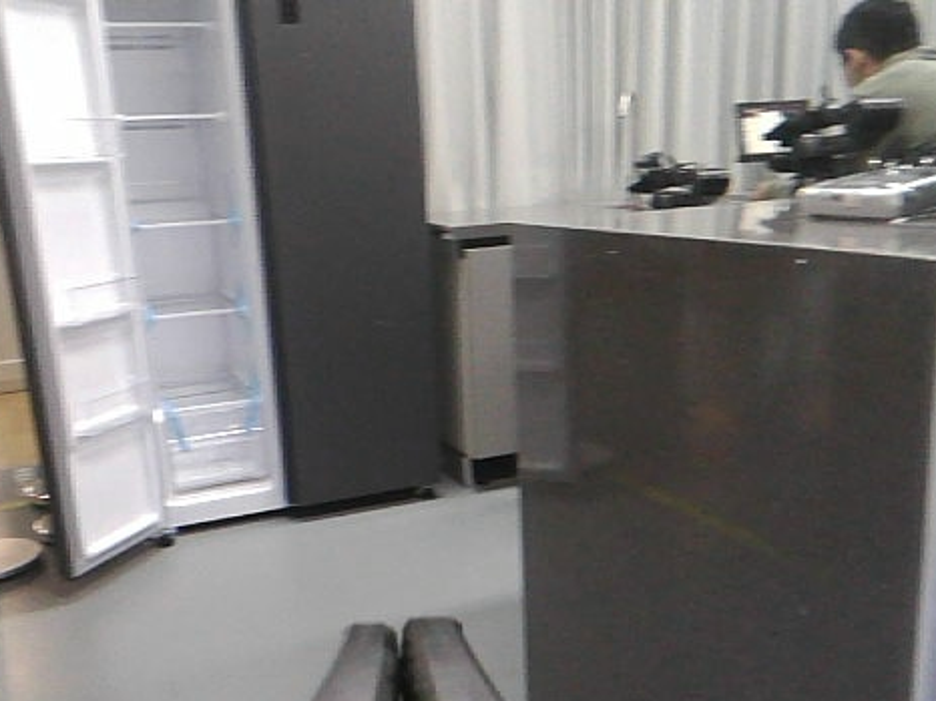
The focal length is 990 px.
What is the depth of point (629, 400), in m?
1.308
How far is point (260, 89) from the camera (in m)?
2.555
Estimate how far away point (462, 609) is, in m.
2.256
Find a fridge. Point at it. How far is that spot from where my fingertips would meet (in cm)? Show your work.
Where the fingertips would meet: pixel (398, 686), depth ≈ 12.0 cm
Fridge: pixel (207, 161), depth ≈ 301.6 cm
Ahead = object depth − fingertip depth = 301.6 − 12.0 = 289.6 cm
Right of the fingertips ≈ -57.0 cm
Down from the fingertips ≈ -86.7 cm
Total distance = √(ahead² + right² + down²) = √(289.6² + (-57.0)² + (-86.7)²) = 307.6 cm
